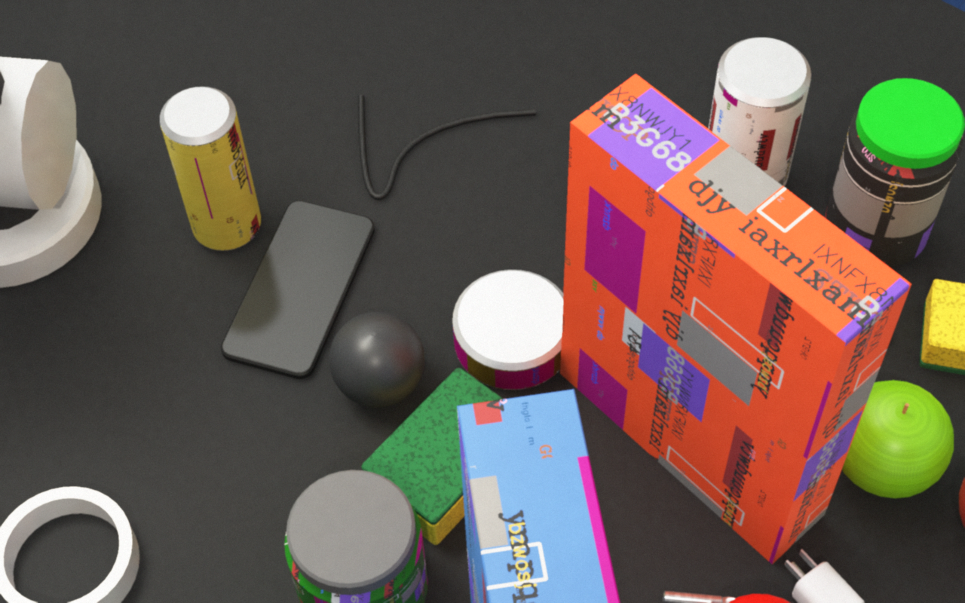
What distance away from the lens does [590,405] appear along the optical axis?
3.592 feet

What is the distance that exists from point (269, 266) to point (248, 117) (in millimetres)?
155

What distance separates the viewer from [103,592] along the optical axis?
999 mm

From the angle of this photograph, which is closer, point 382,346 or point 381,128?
point 382,346

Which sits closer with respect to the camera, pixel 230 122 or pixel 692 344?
pixel 692 344

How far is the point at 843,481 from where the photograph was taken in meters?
1.058

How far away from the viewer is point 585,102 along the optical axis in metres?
1.248

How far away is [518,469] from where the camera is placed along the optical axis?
0.760 m

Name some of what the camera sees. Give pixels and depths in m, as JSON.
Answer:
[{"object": "can", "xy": [761, 102], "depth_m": 1.088}, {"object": "jar", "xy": [356, 542], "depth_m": 0.937}]

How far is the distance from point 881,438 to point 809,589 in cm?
10.8

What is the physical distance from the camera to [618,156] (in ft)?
2.824

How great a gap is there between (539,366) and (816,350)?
11.63 inches

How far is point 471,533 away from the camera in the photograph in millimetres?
822

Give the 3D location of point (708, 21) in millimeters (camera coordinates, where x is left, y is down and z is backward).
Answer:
(-189, -234, -1294)

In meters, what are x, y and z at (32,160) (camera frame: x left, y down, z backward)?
(0.313, -0.098, -1.077)

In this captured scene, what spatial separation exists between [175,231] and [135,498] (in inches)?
8.89

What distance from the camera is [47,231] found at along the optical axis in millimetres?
1145

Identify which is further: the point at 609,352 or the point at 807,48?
the point at 807,48
